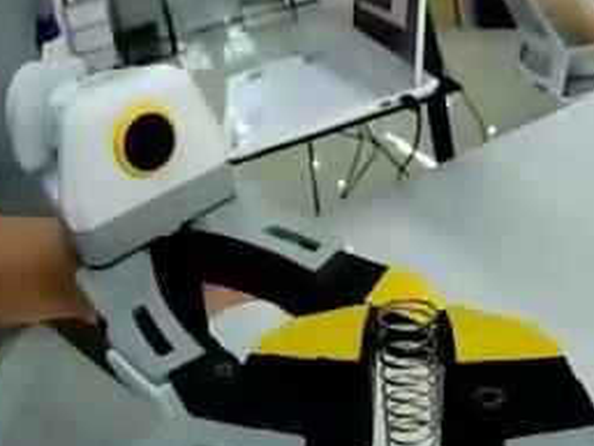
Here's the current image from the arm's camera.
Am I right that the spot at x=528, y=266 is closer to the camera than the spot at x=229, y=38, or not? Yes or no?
Yes
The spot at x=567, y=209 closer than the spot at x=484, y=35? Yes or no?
Yes
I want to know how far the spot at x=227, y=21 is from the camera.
5061 mm
